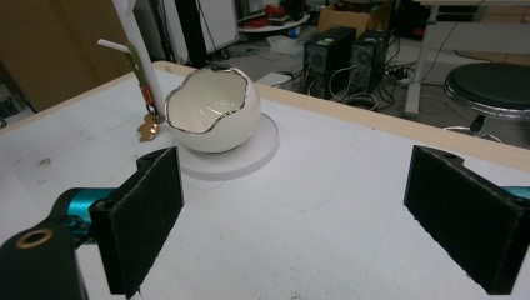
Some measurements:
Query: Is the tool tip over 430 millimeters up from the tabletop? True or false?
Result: false
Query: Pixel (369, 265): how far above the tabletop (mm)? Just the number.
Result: 0
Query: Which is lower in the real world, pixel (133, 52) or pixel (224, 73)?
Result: pixel (224, 73)
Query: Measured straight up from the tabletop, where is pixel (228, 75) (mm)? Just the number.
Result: 104
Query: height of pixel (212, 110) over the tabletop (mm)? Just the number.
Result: 48
